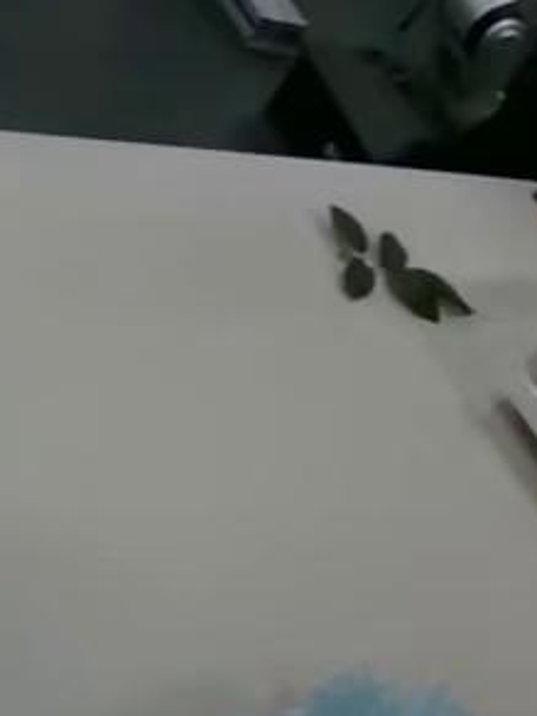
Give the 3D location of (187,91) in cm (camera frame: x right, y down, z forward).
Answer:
(-18.3, -61.5, 240.3)

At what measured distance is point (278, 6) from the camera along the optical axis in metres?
2.789

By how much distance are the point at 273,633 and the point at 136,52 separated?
2082 mm

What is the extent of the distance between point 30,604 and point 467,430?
39.2 cm

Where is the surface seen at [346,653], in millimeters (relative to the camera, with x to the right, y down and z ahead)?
(43, 162, 513)

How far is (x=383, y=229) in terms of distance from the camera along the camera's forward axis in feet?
2.770

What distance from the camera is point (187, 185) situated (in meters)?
0.716

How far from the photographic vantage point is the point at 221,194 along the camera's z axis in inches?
28.84

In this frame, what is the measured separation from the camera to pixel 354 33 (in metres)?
3.237

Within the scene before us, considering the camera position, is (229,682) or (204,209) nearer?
(229,682)

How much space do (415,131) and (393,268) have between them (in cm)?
185.4

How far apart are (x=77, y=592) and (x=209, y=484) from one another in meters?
0.114

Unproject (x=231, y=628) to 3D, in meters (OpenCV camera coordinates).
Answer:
(-0.019, 0.138, 0.482)

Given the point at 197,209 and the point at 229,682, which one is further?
the point at 197,209

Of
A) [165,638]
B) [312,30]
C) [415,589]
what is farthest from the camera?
[312,30]

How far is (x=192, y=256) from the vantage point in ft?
2.189

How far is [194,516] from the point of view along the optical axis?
519 millimetres

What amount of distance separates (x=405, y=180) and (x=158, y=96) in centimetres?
148.8

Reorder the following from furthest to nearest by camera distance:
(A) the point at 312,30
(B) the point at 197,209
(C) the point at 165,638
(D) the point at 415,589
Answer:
1. (A) the point at 312,30
2. (B) the point at 197,209
3. (D) the point at 415,589
4. (C) the point at 165,638

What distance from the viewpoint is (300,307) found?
69.9 centimetres

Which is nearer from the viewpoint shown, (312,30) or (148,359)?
(148,359)

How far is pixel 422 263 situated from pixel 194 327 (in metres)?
0.297

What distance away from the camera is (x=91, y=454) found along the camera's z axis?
0.509 metres
